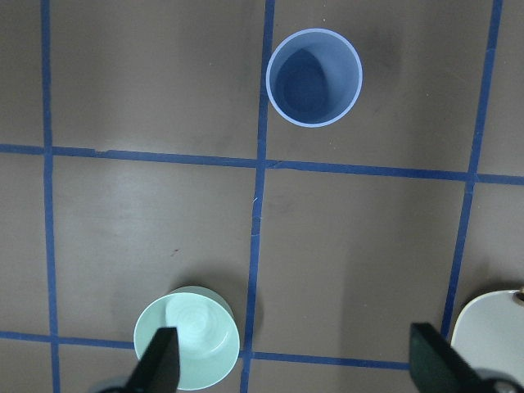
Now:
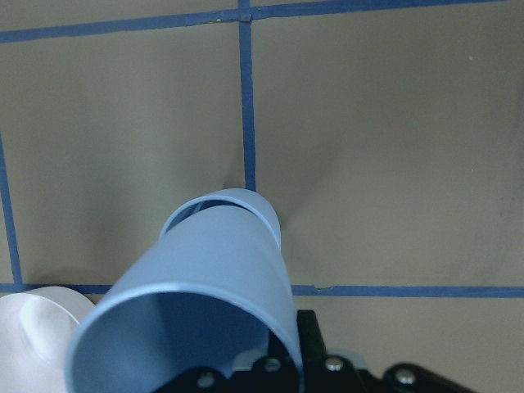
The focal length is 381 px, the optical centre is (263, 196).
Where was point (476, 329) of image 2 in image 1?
[213, 190]
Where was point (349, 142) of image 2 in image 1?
[120, 34]
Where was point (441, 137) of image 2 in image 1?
[187, 36]
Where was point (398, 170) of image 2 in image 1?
[156, 60]
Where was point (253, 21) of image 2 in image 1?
out of view
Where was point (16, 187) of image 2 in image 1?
out of view
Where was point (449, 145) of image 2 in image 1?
[192, 43]
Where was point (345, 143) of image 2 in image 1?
[117, 35]
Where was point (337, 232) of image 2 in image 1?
[111, 106]
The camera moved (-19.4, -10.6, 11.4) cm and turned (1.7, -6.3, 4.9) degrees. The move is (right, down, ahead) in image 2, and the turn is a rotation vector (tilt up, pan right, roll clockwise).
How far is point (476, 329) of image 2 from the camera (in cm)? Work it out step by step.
In image 1: (213, 190)
Lens distortion: small
Corrected for the turn = (213, 190) rotated by (-1.7, 6.3, -4.9) degrees = (255, 204)
Parallax in x = 255 - 476 = -221 px
Pixels from centre = 255 - 263 = -8 px
Depth = (focal length · move right - pixels from centre · move ahead) / parallax = (381 · (-19.4) - (-8) · 11.4) / (-221) = (-7391.4 - (-91.2)) / (-221) = -7300.2 / (-221) = 33.0 cm
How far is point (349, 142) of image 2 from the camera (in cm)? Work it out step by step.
In image 1: (120, 34)
Lens distortion: small
Corrected for the turn = (120, 34) rotated by (-1.7, 6.3, -4.9) degrees = (155, 63)
Parallax in x = 155 - 349 = -194 px
Pixels from centre = 155 - 263 = -108 px
Depth = (focal length · move right - pixels from centre · move ahead) / parallax = (381 · (-19.4) - (-108) · 11.4) / (-194) = (-7391.4 - (-1231.2)) / (-194) = -6160.2 / (-194) = 31.8 cm
